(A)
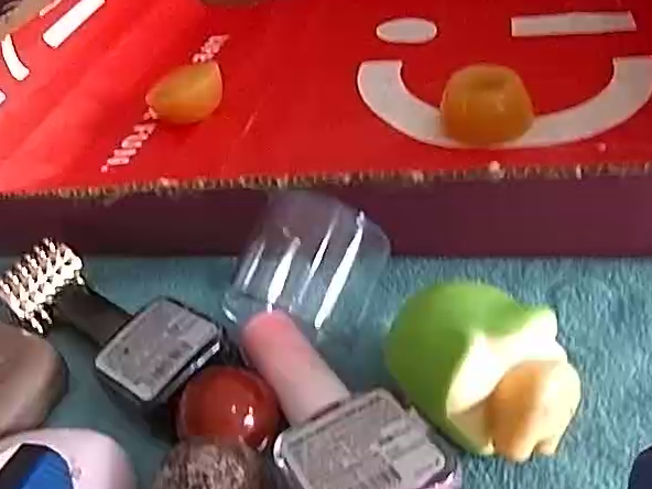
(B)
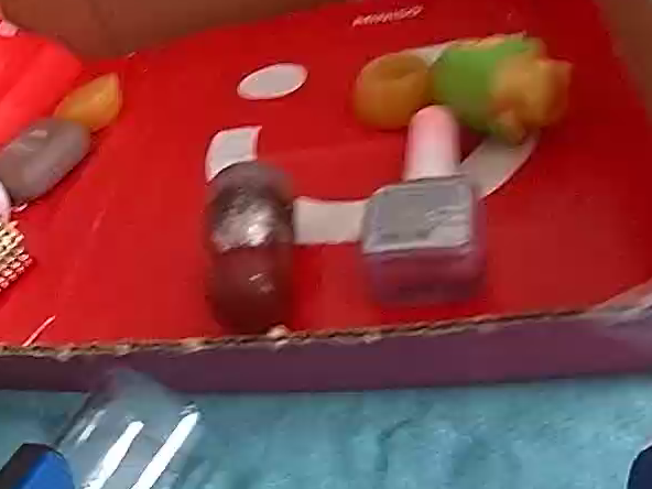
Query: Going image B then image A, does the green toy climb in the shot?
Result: no
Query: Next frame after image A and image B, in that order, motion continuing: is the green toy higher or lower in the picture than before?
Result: higher
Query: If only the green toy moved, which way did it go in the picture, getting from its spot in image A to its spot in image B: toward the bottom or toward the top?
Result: toward the top
